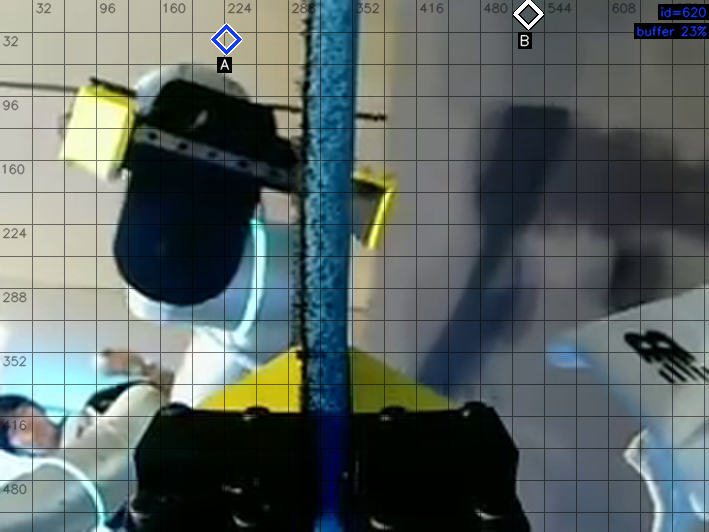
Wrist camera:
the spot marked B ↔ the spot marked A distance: 130.0 cm
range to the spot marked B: 46.4 cm
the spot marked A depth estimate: 156.1 cm
